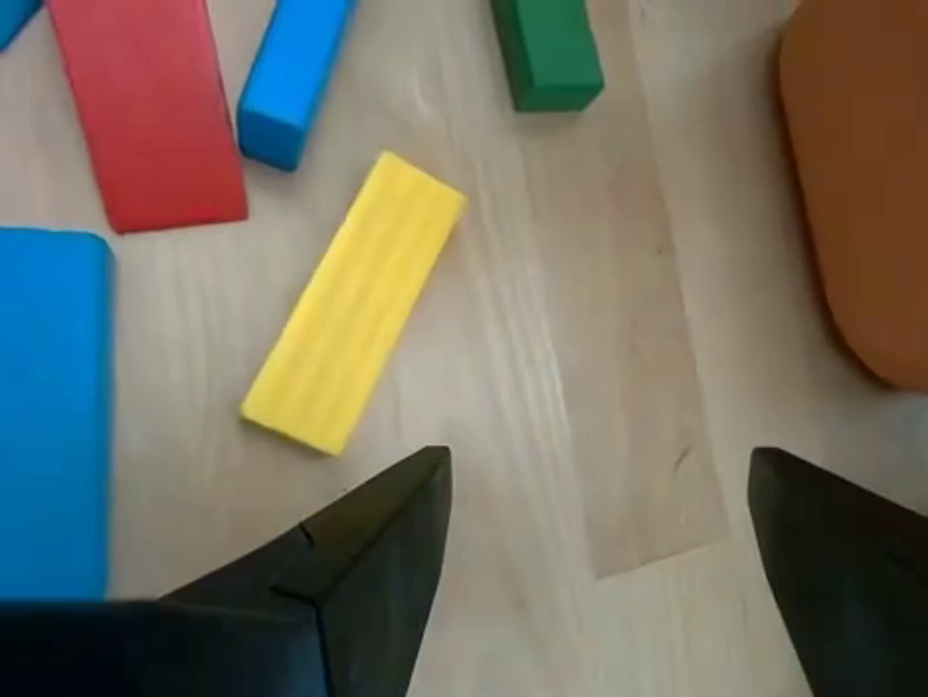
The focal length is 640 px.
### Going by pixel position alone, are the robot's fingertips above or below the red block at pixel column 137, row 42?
below

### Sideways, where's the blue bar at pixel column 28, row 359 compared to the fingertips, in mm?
left 108 mm

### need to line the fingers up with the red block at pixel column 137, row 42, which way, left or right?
left

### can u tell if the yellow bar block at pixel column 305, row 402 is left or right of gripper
left

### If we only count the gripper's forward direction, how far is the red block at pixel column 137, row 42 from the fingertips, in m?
0.053 m

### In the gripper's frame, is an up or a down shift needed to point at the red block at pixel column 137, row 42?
up

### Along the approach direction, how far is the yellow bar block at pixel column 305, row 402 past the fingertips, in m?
0.034 m

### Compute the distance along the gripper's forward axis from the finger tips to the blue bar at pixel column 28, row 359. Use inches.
0.7 in

